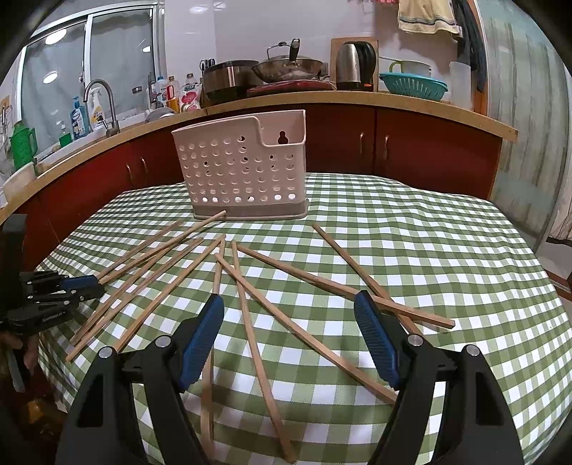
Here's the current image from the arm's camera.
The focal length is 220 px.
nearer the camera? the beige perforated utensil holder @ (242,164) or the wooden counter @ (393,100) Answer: The beige perforated utensil holder is closer to the camera.
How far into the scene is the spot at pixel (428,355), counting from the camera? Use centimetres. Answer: 6.2 cm from the camera.
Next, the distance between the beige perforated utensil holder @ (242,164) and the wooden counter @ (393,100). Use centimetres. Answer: Around 44.6 cm.
